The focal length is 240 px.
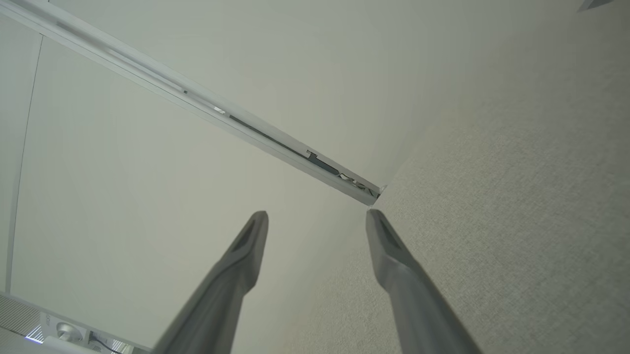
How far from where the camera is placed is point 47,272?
82.9cm

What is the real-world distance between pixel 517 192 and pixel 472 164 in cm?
7.2

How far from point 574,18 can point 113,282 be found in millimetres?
1260

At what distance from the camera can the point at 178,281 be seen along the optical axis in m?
0.841

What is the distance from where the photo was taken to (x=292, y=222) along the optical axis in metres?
0.769

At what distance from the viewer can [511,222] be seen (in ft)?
0.640

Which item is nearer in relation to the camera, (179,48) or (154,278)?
(179,48)

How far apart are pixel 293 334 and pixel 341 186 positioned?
413mm

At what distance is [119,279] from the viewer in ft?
2.734

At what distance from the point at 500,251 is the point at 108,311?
1.223 m

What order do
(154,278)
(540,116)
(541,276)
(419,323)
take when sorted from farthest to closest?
(154,278)
(540,116)
(541,276)
(419,323)

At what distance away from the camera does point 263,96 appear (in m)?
0.647

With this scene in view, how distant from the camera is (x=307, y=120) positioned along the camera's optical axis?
0.666 meters

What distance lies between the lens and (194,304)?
64 millimetres

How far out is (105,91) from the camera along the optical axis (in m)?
0.631

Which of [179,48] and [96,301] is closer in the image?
[179,48]

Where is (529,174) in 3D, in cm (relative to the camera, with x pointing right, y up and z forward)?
(18.3, 1.8, 20.1)

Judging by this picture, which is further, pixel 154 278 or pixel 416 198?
pixel 154 278

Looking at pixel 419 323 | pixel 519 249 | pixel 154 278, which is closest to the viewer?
pixel 419 323

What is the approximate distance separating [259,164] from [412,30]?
522 millimetres

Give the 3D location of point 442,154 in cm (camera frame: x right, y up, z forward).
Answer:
(17.5, 5.7, 33.1)

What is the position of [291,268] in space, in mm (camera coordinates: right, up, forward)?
(-80, -248, 822)

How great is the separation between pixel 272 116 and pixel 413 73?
0.383 metres
